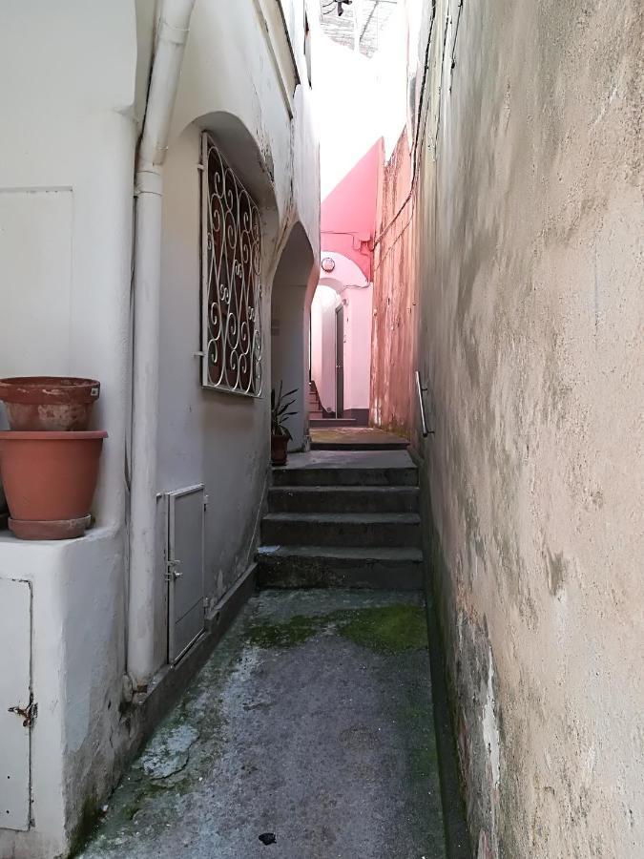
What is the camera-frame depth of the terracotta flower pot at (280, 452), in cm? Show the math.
Opposite edges: (279, 435), (278, 466)
Real size across the view ≈ 25.6 cm
Apparent size = sqrt((279 - 278)^2 + (466 - 435)^2) = 31 px
Focal length ≈ 590 px
Distance = focal length * real size / apparent size = 590 * 25.6 / 31 = 487.2 cm
